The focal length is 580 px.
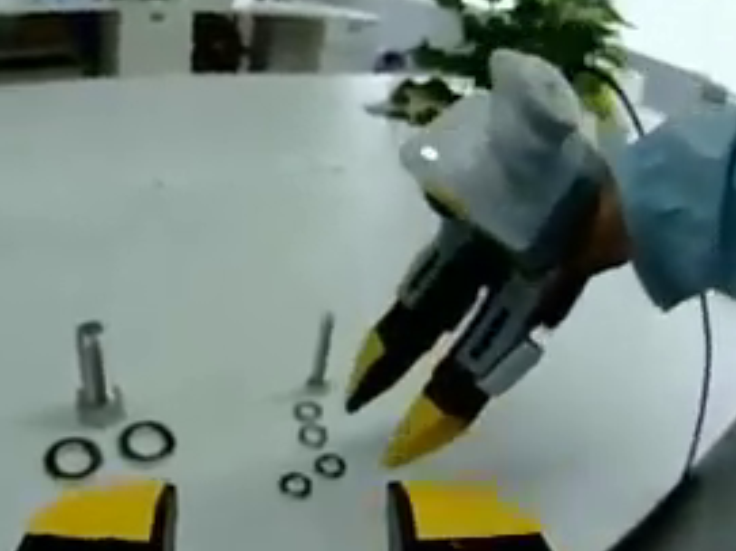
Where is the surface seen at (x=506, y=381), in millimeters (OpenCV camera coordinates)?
(69, 52, 277)

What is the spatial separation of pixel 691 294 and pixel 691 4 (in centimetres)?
254.5

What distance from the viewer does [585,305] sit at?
57.5 cm

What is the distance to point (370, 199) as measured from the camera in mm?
714

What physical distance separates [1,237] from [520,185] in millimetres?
492

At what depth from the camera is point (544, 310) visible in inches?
10.80

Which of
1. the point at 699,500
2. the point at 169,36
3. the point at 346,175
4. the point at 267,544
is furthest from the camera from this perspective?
the point at 169,36

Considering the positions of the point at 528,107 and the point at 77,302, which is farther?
the point at 77,302

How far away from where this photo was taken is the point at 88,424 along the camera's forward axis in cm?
32.6

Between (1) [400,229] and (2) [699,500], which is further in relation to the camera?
(1) [400,229]

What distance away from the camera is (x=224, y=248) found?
549 millimetres

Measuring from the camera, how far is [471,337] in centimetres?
28.6

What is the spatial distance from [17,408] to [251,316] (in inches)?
7.98

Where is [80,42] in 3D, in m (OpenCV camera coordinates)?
(-2.447, -2.019, 4.218)

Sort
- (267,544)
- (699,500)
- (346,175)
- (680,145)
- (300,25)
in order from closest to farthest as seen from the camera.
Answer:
1. (680,145)
2. (267,544)
3. (699,500)
4. (346,175)
5. (300,25)

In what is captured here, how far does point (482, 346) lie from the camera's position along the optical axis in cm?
28.0

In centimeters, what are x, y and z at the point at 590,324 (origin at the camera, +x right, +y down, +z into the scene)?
(22.4, 5.1, 54.4)

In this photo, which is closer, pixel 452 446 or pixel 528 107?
pixel 528 107

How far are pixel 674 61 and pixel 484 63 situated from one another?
1.847 metres

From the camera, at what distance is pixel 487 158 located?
23.8 centimetres

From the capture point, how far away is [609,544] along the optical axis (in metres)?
0.315

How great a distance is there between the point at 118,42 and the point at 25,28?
2145mm

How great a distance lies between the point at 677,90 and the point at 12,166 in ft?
8.517
